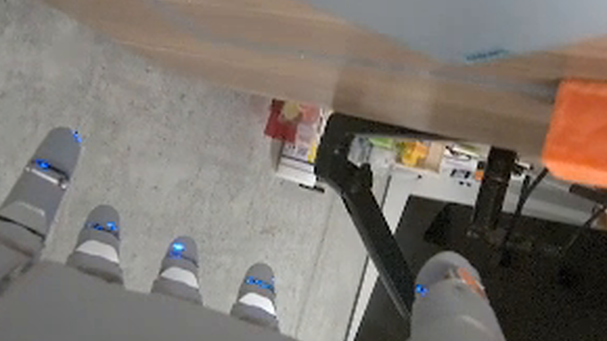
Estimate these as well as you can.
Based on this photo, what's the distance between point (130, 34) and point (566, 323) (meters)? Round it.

0.73 m

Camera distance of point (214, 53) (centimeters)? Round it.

51 cm

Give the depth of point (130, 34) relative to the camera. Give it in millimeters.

538 mm

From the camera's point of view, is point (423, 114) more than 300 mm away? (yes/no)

yes

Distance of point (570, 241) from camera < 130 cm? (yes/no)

yes

